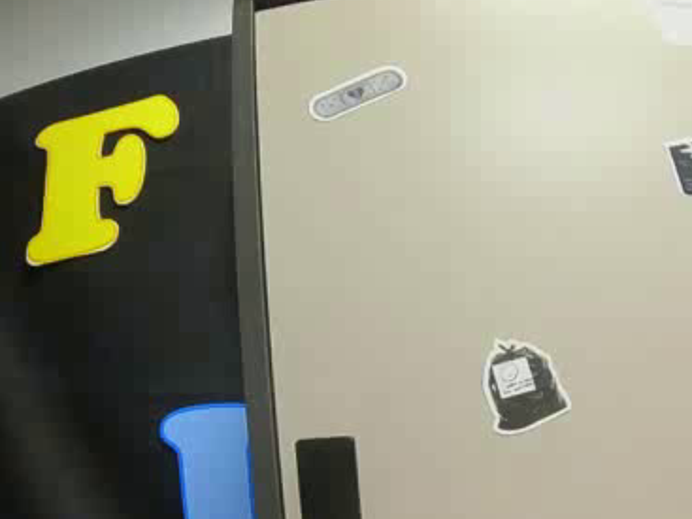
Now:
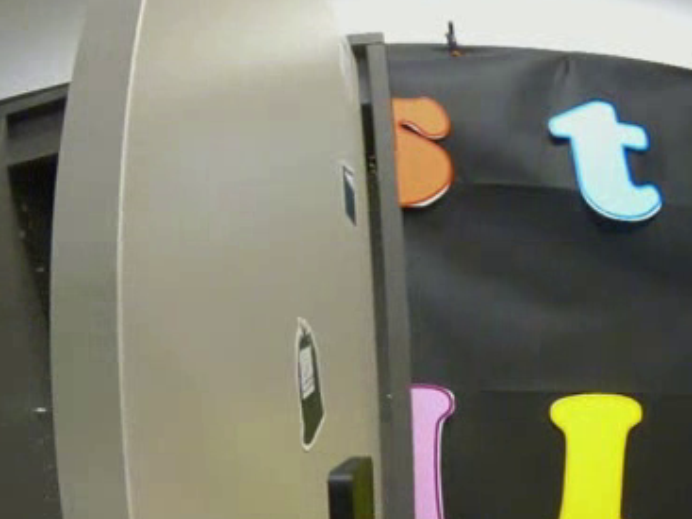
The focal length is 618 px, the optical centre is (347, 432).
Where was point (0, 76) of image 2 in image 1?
[101, 49]
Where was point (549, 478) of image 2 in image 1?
out of view
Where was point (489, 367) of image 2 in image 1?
out of view
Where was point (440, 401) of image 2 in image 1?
hidden
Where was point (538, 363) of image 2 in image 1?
out of view
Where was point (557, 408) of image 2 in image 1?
out of view
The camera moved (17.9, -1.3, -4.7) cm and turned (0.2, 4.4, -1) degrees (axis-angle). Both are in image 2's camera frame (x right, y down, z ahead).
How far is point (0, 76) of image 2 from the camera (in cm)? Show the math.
Match in image 1: (101, 49)
Lens distortion: too large to triangulate
Depth by eye ~ 89.3 cm
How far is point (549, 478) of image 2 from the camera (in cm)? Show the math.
Match in image 1: out of view, so can't triangulate
Depth by eye ~ 89.9 cm
